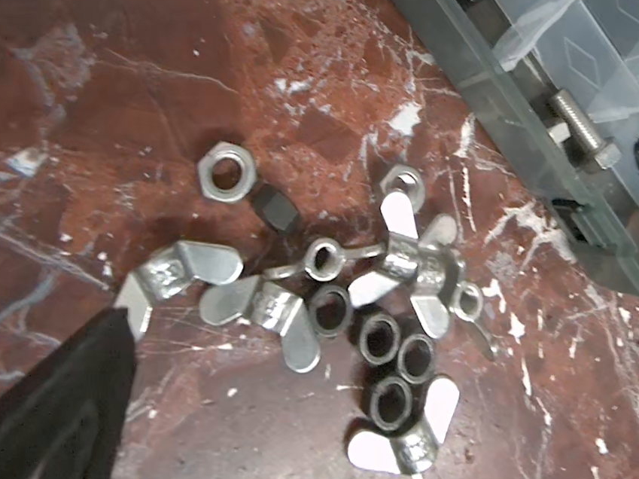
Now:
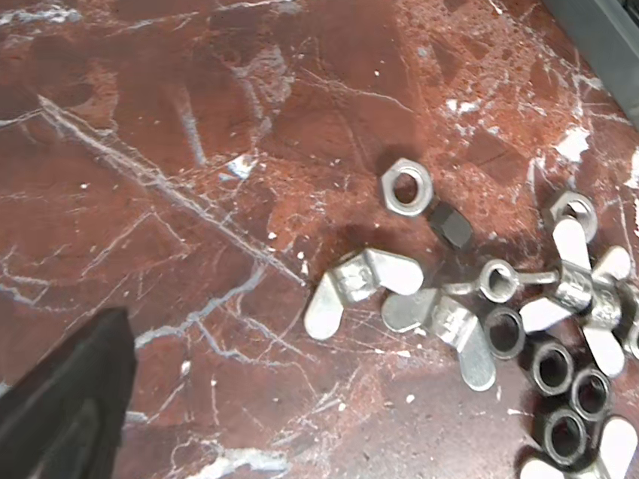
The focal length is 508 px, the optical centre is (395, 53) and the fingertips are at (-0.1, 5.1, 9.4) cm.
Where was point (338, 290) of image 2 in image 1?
[145, 289]
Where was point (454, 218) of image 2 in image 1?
[276, 200]
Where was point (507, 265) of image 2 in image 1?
[334, 243]
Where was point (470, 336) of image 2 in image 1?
[293, 319]
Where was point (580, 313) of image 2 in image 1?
[407, 282]
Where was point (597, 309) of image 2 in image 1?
[422, 276]
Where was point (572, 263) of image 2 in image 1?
[399, 234]
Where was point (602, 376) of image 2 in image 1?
[428, 339]
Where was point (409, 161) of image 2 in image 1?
[229, 145]
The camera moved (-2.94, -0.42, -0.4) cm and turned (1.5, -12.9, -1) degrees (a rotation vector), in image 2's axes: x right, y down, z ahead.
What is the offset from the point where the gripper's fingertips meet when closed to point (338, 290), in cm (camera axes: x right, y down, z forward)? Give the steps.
Same point in image 1: (145, 289)
Lens distortion: small
With the camera's turn undone = (145, 289) rotated by (-1.5, 12.9, 1) degrees = (269, 283)
Disparity in x = 269 - 338 = -69 px
Pixels from centre = 269 - 395 = -126 px
Depth = (focal length · move right - pixels from centre · move ahead) / disparity = (508 · (-2.94) - (-126) · (-0.4)) / (-69) = (-1493.52 - 50.4) / (-69) = -1543.92 / (-69) = 22.4 cm
Right of the camera ≈ -2.5 cm
Down from the camera ≈ 9.8 cm
From the fingertips = (right, down, depth) - fingertips = (-2.5, 9.8, 22.4) - (-0.1, 5.1, 9.4) = (-2.4, 4.7, 13.0) cm
Would the fingertips close on that exact spot? no
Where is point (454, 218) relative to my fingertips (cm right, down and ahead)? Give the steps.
Same point in image 1: (276, 200)
Lens distortion: small
With the camera's turn undone = (276, 200) rotated by (-1.5, 12.9, 1) degrees = (389, 209)
Disparity in x = 389 - 454 = -65 px
Pixels from centre = 389 - 395 = -6 px
Depth = (focal length · move right - pixels from centre · move ahead) / disparity = (508 · (-2.94) - (-6) · (-0.4)) / (-65) = (-1493.52 - 2.4) / (-65) = -1495.92 / (-65) = 23.0 cm
Right of the camera ≈ 2.6 cm
Down from the camera ≈ 7.0 cm
From the fingertips = (right, down, depth) - fingertips = (2.6, 7.0, 23.0) - (-0.1, 5.1, 9.4) = (2.7, 1.9, 13.6) cm
Would the fingertips close on that exact spot? no
